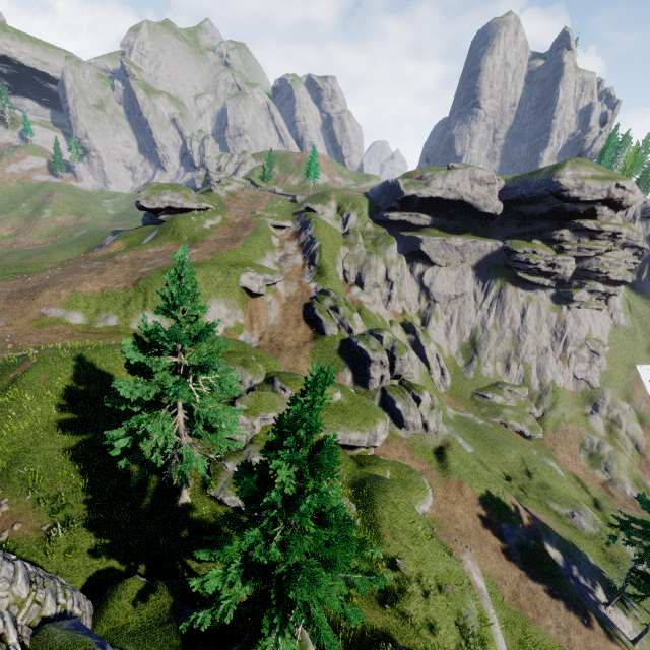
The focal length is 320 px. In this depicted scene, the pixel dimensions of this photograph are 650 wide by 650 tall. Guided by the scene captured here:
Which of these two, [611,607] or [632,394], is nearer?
[611,607]

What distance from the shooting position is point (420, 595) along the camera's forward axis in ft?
47.8

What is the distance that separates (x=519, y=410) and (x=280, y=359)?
145 ft

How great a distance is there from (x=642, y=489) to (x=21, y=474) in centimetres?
7635

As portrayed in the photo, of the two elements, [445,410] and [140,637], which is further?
[445,410]

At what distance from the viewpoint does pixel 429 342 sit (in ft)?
187

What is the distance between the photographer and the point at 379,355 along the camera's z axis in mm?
35375

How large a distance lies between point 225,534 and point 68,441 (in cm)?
1032

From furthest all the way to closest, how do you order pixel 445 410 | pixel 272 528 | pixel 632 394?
pixel 632 394 → pixel 445 410 → pixel 272 528

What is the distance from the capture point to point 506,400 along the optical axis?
188 feet

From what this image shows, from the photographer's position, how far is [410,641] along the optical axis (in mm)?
13109

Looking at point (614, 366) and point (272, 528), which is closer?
point (272, 528)

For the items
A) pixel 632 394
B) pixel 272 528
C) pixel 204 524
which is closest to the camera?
pixel 272 528

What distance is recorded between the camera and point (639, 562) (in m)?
24.1

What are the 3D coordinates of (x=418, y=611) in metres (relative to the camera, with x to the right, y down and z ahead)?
(4.07, 12.42, 14.07)

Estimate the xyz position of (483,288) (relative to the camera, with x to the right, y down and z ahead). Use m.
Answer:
(32.25, -7.31, 65.94)

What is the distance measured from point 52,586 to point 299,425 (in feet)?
29.1

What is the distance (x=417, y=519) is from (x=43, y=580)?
16038 mm

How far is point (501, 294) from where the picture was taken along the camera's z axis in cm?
6469

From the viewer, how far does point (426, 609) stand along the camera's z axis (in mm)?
14227

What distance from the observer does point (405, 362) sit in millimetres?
35594

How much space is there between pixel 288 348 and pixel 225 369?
2295cm

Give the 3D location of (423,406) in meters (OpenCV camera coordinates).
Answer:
(10.43, 8.70, 34.59)
